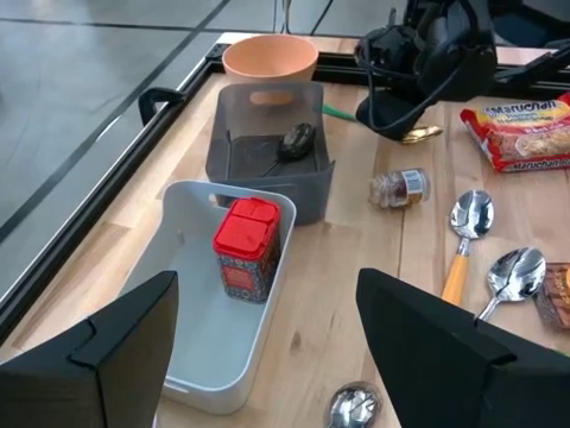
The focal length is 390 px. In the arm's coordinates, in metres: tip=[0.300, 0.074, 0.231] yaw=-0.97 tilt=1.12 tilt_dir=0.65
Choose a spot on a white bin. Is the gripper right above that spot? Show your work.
White bin: pixel (222, 325)
Spot straight below the gripper: below the image
Error right in the image ≈ -0.048 m
Error up in the image ≈ 0.121 m
Image right, in the arm's axes = (cos(yaw), sin(yaw)) = (cos(-0.97), sin(-0.97)) = (0.565, -0.825)
Image up, in the arm's axes = (-sin(yaw), cos(yaw)) = (0.825, 0.565)
Move = error right × image right + error up × image up = -0.048 × (0.565, -0.825) + 0.121 × (0.825, 0.565) = (0.073, 0.108) m
New position = tip + move = (0.300, 0.074) + (0.073, 0.108) = (0.373, 0.182) m
Length of the move = √(0.073² + 0.108²) = 0.130 m
Lined up (within 0.02 m)? 0.130 ≥ 0.02, so no
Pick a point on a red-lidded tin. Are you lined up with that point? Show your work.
Red-lidded tin: pixel (246, 239)
Spot straight below the gripper: below the image
Error right in the image ≈ -0.017 m
Error up in the image ≈ 0.156 m
Image right, in the arm's axes = (cos(yaw), sin(yaw)) = (cos(-0.97), sin(-0.97)) = (0.565, -0.825)
Image up, in the arm's axes = (-sin(yaw), cos(yaw)) = (0.825, 0.565)
Move = error right × image right + error up × image up = -0.017 × (0.565, -0.825) + 0.156 × (0.825, 0.565) = (0.119, 0.102) m
New position = tip + move = (0.300, 0.074) + (0.119, 0.102) = (0.419, 0.176) m
Length of the move = √(0.119² + 0.102²) = 0.157 m
Lined up (within 0.02 m)? 0.157 ≥ 0.02, so no
